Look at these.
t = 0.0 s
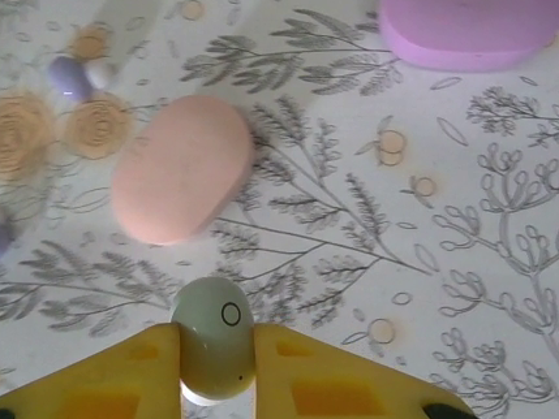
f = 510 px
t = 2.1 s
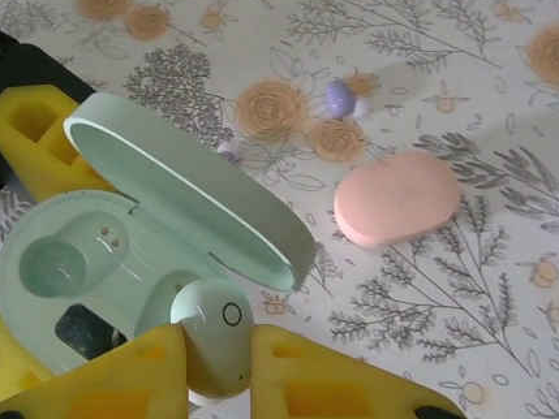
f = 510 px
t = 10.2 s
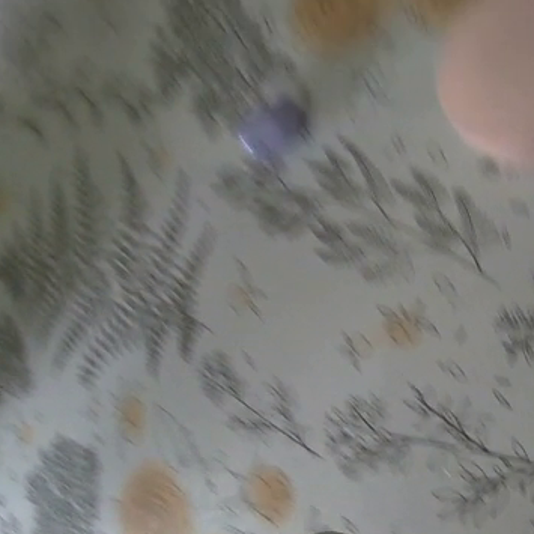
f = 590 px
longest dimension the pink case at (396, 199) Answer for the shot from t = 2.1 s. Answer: About 0.061 m
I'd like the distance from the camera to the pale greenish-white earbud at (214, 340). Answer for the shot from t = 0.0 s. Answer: About 0.087 m
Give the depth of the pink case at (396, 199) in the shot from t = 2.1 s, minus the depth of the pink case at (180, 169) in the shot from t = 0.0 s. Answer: 0.060 m
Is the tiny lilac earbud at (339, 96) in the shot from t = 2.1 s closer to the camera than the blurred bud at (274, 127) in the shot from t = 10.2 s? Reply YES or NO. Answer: NO
